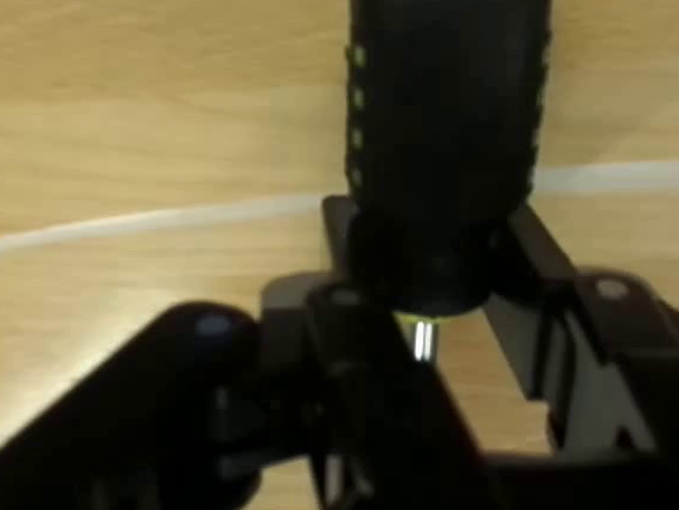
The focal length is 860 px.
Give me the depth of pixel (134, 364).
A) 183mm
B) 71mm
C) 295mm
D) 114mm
D
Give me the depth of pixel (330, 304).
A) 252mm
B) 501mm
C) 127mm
C
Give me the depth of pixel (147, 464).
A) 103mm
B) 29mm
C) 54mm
A
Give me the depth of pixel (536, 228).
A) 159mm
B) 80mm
A
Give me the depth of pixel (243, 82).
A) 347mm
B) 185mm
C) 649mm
B
